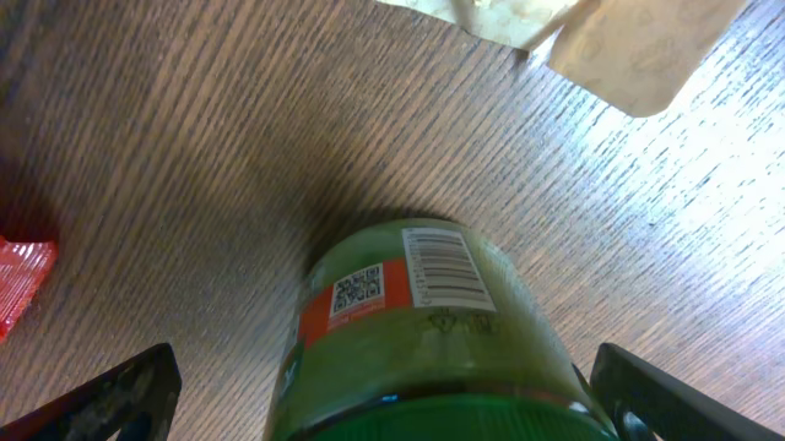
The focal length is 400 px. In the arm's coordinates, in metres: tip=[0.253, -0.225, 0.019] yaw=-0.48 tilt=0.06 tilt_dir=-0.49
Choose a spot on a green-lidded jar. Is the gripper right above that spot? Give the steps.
Green-lidded jar: pixel (426, 359)
Spot straight below the gripper: (383, 293)
Error right in the picture ≈ 0.004 m
Error up in the picture ≈ 0.026 m, ignoring height (the point only appears below the landing spot because of the viewpoint)
Picture right, in the arm's axes = (cos(yaw), sin(yaw)) = (cos(-0.48), sin(-0.48)) = (0.887, -0.462)
Picture up, in the arm's axes = (-sin(yaw), cos(yaw)) = (0.462, 0.887)
Move = error right · picture right + error up · picture up = 0.004 · (0.887, -0.462) + 0.026 · (0.462, 0.887) = (0.016, 0.021) m
New position = tip + move = (0.253, -0.225) + (0.016, 0.021) = (0.269, -0.204) m
Distance to move = √(0.016² + 0.021²) = 0.026 m
Lined up (within 0.02 m)? 0.026 ≥ 0.02, so no
